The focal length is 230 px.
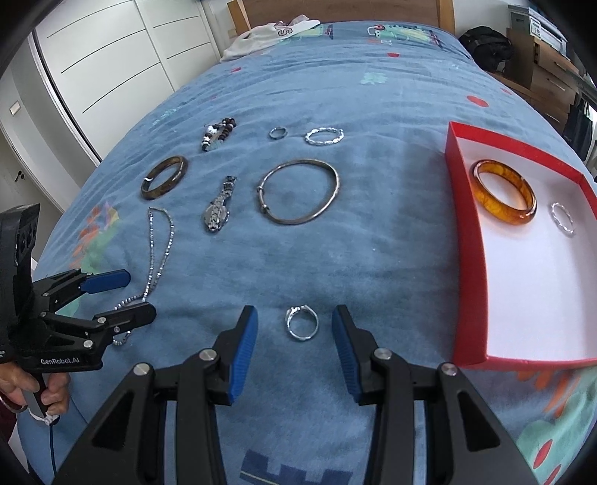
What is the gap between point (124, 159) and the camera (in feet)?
1.218

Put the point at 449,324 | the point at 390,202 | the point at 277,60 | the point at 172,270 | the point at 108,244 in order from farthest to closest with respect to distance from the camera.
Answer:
the point at 277,60 → the point at 108,244 → the point at 172,270 → the point at 390,202 → the point at 449,324

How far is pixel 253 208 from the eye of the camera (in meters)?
0.184

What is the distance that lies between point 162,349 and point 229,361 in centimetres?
10.5

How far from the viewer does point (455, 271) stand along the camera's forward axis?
116mm

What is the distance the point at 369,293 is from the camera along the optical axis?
0.123m

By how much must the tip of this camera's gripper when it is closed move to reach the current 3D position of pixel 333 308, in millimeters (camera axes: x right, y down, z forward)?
(20, -4, -5)

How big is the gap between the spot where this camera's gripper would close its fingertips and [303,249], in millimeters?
43

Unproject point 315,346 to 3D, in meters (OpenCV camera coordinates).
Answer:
(0.011, 0.052, 0.116)

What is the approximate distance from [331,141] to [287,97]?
0.562 feet

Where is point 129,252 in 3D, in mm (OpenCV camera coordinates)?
(-182, 2, 203)

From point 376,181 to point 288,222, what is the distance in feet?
0.248

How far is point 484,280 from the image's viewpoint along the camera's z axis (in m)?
0.079

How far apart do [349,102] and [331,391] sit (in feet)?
1.046

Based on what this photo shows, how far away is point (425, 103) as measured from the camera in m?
0.236

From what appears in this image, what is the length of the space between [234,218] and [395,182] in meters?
0.133

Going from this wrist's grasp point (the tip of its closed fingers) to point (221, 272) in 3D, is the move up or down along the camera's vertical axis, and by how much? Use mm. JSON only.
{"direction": "up", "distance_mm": 21}

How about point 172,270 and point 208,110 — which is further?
point 208,110

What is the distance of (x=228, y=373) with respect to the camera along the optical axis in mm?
67

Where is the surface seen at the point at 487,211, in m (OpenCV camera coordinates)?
(0.155, -0.031, 0.134)

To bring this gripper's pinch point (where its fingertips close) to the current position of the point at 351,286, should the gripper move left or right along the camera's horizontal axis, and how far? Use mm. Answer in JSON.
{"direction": "right", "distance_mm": 31}

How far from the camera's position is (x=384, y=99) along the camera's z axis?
0.831 ft

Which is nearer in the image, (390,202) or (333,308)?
(333,308)

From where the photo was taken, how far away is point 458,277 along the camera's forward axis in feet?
0.373

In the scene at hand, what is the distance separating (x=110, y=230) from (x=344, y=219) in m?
0.299

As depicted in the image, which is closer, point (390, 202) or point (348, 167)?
point (390, 202)

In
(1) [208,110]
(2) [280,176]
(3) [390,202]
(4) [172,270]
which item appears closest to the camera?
(3) [390,202]
